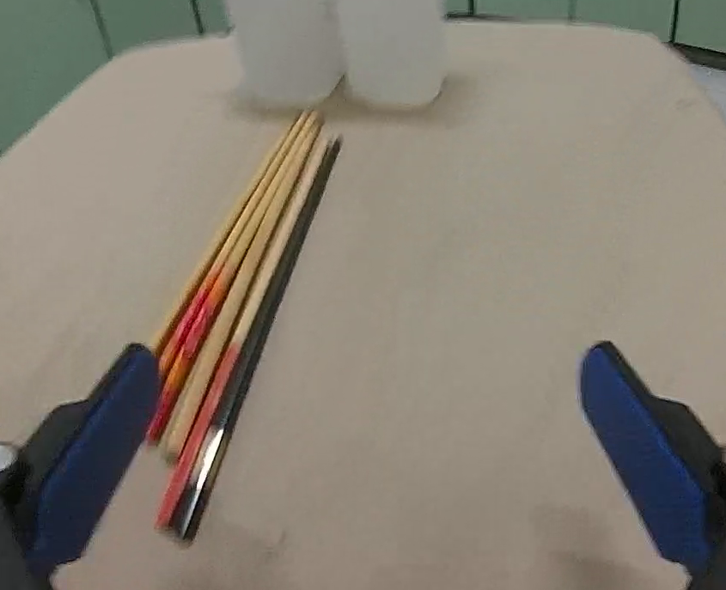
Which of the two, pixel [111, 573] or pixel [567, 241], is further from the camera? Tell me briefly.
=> Pixel [567, 241].
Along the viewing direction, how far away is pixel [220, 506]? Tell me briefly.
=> Close to 16.3cm.
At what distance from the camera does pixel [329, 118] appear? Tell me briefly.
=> Depth: 32.9cm.
